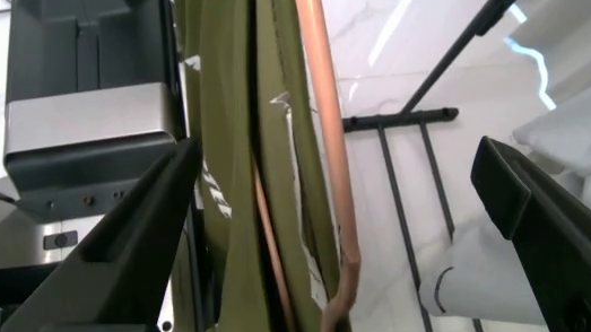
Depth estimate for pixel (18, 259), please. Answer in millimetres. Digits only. 301
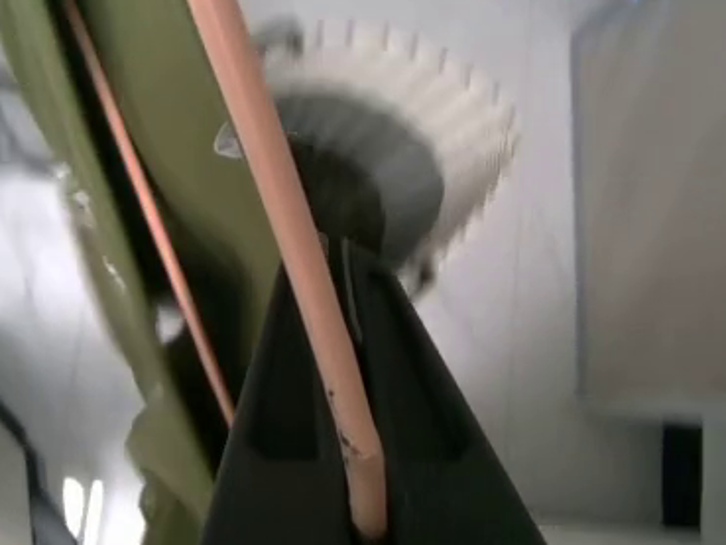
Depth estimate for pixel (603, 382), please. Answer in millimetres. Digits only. 1285
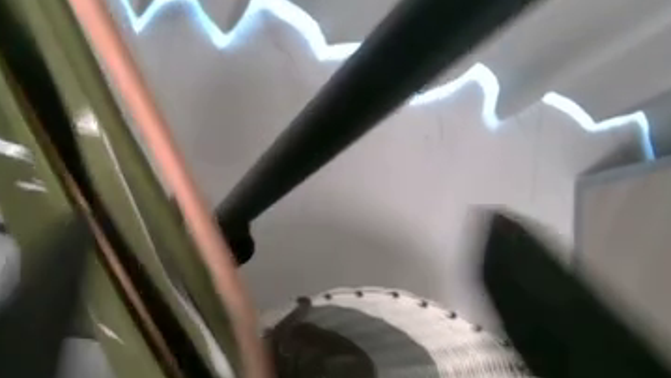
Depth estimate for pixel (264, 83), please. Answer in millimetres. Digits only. 1231
